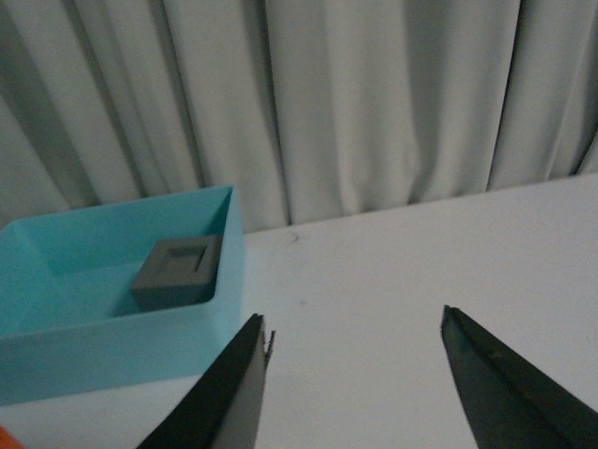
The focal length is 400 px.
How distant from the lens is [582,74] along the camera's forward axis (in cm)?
55.2

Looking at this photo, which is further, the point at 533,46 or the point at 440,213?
the point at 440,213

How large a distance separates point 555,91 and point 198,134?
19.45 inches

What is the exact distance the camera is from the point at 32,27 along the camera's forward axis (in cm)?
42.2

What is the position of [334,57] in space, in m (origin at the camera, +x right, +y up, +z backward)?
(0.044, 0.205, -0.485)

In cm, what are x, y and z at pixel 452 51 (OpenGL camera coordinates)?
(19.4, 21.8, -49.5)

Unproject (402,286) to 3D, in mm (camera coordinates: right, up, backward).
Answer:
(130, -78, -491)

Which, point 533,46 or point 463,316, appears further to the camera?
point 533,46

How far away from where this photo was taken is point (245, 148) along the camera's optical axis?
55.2 cm

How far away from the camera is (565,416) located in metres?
0.062

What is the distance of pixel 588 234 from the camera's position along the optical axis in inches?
20.57

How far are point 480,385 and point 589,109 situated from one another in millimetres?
684

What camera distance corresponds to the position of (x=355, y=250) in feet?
1.858

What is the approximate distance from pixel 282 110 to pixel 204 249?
0.207 m

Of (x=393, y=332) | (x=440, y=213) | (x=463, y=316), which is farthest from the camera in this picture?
(x=440, y=213)

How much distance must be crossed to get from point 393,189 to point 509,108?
0.198 m

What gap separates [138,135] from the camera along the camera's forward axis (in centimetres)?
51.7

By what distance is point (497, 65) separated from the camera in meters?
0.505

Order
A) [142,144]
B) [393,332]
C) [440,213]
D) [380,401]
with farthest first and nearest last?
[440,213] → [142,144] → [393,332] → [380,401]

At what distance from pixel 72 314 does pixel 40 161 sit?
210 millimetres

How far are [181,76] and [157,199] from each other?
171 mm

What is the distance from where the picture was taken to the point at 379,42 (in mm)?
494

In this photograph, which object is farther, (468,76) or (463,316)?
(468,76)
